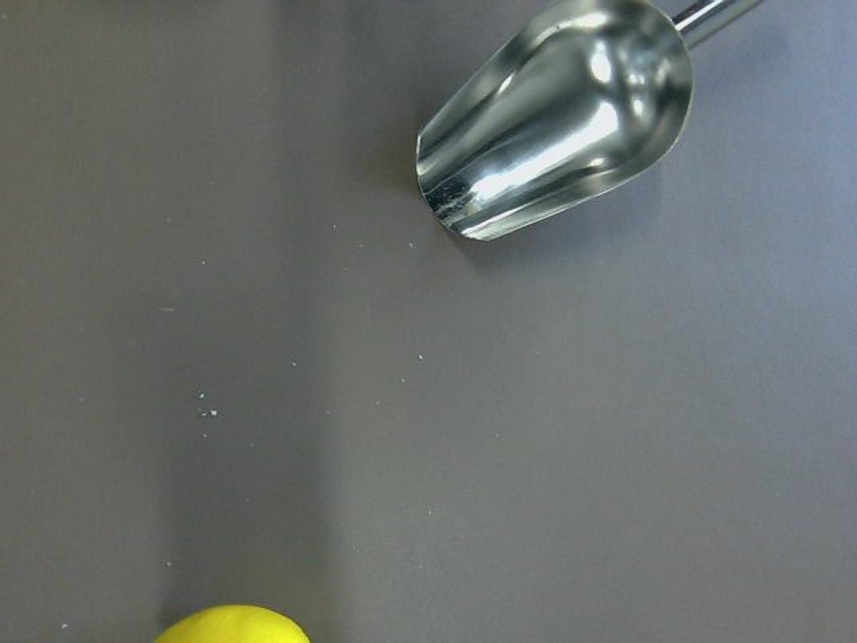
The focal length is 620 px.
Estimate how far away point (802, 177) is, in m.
0.359
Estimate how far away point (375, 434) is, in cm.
34.7
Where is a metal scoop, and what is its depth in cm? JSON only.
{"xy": [564, 121], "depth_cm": 32.6}
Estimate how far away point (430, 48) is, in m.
0.351
